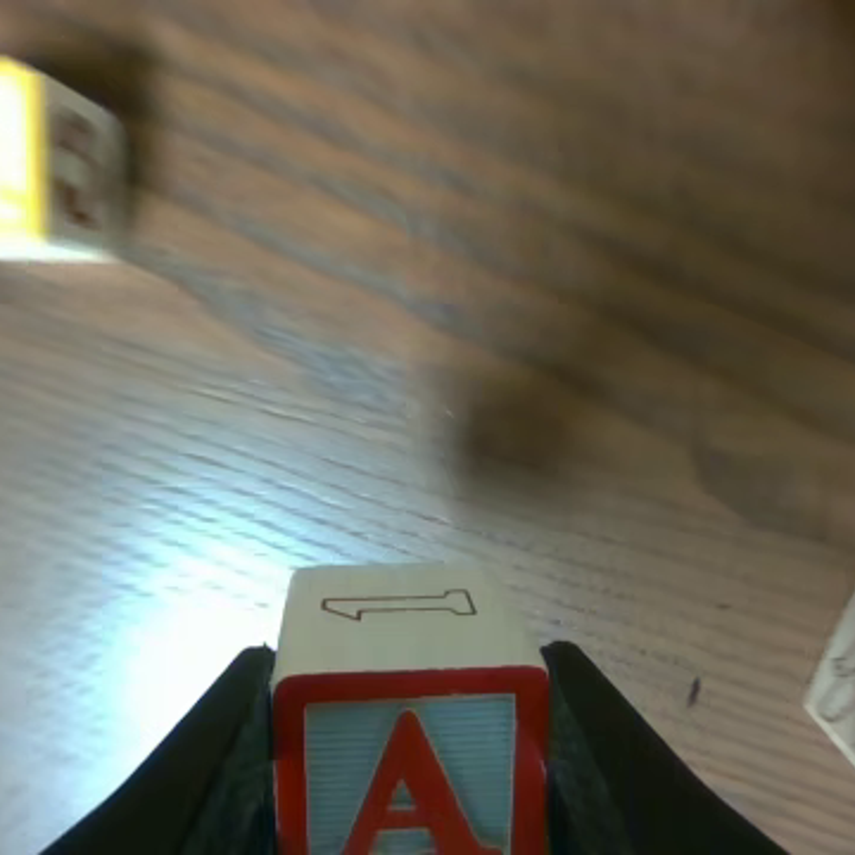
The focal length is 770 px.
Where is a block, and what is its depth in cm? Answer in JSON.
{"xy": [409, 666], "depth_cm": 7.7}
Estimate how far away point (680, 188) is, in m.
0.146
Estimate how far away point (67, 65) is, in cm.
15.7
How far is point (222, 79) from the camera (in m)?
0.154
